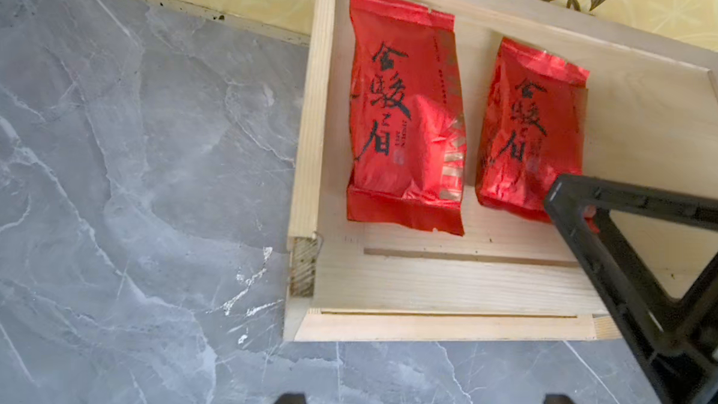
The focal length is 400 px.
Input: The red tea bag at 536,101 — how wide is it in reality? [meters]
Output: 0.050m.
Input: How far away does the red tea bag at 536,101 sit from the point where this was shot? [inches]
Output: 7.8in.
